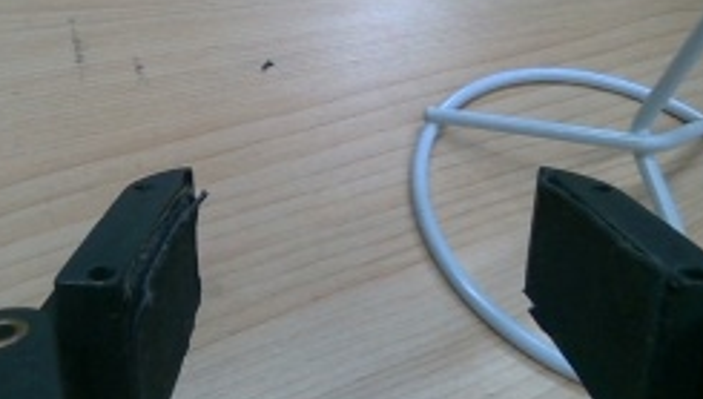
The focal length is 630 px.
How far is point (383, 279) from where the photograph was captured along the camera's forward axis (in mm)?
188

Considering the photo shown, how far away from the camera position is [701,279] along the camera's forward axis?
0.07 m

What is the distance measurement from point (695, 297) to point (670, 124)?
202mm

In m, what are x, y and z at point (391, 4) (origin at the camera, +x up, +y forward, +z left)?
(0.087, 0.278, -0.017)

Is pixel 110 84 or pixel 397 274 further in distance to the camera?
pixel 110 84

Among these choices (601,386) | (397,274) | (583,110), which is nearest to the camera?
(601,386)

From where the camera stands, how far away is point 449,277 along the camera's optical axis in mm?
189

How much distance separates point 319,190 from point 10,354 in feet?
0.48

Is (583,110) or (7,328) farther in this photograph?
(583,110)

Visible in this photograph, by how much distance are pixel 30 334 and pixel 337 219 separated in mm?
139

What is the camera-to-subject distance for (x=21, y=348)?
0.06 metres

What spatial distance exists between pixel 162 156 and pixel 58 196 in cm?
3.5

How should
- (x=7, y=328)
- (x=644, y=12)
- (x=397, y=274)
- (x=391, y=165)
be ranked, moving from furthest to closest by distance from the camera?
(x=644, y=12), (x=391, y=165), (x=397, y=274), (x=7, y=328)

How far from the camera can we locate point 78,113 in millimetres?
211

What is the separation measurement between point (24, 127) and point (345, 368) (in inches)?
5.31

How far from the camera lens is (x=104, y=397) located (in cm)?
7.0

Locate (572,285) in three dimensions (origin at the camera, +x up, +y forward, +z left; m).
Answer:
(-0.012, 0.092, -0.031)

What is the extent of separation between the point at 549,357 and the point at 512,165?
7.4 cm

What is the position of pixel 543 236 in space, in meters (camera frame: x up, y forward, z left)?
(-0.006, 0.099, -0.029)

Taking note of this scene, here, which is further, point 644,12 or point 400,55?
point 644,12

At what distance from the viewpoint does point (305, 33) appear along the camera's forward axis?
257 millimetres

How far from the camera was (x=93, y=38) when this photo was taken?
237mm

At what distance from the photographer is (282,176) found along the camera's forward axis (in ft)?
0.68
